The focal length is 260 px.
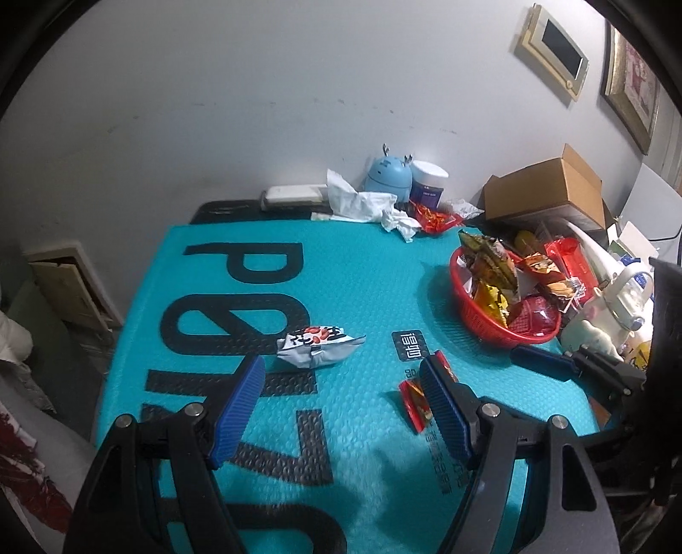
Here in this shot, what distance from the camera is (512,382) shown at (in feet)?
0.821

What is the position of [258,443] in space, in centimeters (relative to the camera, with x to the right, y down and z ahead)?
(-6.7, 12.9, 18.2)

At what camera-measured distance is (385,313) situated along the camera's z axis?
0.303 metres

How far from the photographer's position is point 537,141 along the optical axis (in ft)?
1.390

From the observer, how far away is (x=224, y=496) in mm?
142

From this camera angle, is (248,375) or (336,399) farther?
(336,399)

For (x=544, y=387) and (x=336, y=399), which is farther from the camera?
(x=544, y=387)

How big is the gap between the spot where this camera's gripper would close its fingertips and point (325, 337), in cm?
9.6

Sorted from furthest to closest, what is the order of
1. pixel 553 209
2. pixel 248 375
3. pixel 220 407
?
pixel 553 209 → pixel 248 375 → pixel 220 407

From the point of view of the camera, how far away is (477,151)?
45.2cm

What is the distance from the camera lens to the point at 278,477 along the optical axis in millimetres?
165

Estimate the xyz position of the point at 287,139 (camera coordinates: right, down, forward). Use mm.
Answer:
(-93, -266, 407)

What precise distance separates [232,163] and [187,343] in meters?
0.347

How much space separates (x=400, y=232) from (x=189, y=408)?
15.43 inches

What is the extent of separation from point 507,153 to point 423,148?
22.6 centimetres

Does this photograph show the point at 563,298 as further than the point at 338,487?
Yes

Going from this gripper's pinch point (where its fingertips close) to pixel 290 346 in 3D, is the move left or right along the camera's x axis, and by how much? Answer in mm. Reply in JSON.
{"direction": "left", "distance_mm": 39}

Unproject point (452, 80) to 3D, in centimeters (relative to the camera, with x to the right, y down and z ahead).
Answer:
(21.1, -38.9, 34.1)

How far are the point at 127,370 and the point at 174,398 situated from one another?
0.219 ft

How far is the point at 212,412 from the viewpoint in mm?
71

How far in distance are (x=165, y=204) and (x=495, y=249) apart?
1.947 ft

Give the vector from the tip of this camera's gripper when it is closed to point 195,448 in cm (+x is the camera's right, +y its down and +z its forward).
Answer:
(-4.0, 1.0, -7.5)

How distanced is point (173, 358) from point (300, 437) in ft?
0.480

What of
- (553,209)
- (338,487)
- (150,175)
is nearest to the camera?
(338,487)

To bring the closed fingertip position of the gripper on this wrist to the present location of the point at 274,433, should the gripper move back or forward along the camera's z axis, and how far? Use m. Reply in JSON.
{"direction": "forward", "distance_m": 0.061}

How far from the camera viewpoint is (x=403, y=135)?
425mm

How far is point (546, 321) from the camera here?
0.776 feet
